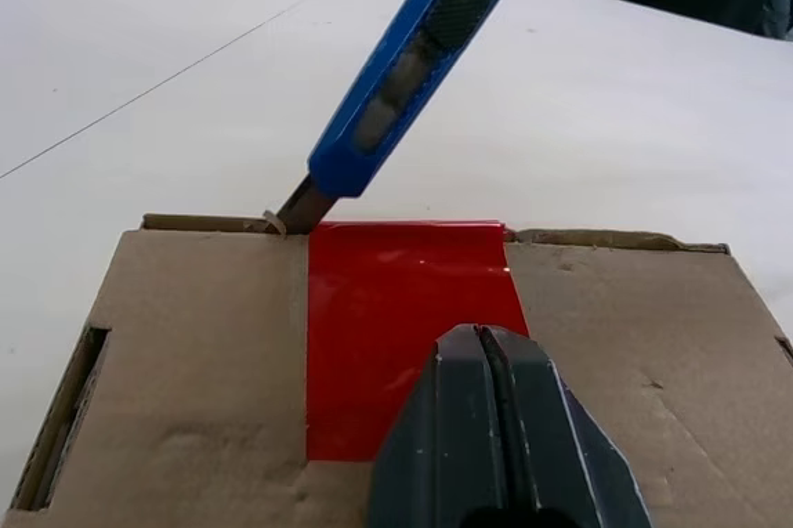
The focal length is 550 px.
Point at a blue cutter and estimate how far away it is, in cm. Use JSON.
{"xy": [444, 11], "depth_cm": 9.1}
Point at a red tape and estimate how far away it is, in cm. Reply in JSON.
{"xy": [391, 285], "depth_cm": 11.6}
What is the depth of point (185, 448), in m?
0.091
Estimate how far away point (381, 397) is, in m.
0.096
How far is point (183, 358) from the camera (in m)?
0.101
